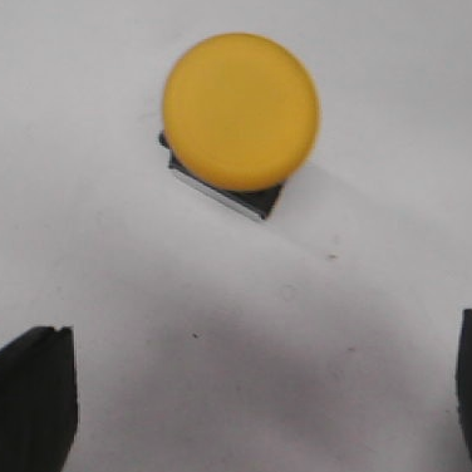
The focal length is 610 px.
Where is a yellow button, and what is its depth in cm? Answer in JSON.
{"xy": [241, 108], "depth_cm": 15.0}
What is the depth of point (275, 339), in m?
0.22
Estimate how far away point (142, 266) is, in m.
0.22
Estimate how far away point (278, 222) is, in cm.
22.2
